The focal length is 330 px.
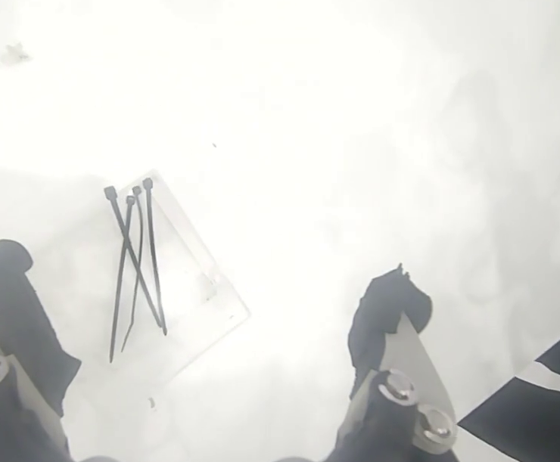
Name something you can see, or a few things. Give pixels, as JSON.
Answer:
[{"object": "clear shallow tray", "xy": [224, 293]}]

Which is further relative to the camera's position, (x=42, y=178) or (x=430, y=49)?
(x=430, y=49)

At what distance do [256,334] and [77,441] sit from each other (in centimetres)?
13.4

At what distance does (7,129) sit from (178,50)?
10.0 centimetres

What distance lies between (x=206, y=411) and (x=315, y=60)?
243 millimetres

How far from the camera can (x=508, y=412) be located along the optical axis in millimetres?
731

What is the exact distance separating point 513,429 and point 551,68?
2.175ft

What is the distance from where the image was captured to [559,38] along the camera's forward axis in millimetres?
340

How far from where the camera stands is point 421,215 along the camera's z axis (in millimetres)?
296

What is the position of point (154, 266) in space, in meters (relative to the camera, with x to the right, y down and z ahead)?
(-0.076, 0.022, 0.190)

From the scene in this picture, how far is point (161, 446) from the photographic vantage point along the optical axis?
8.03 inches

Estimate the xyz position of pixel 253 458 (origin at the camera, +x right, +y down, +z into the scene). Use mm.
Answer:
(-22, 176, 244)

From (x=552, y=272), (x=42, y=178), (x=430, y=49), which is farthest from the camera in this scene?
(x=552, y=272)

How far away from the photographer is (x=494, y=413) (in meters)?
0.740

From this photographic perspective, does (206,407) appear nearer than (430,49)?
Yes

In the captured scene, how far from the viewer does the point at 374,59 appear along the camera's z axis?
256mm

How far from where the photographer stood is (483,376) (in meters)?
0.367

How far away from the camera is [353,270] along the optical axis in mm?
270
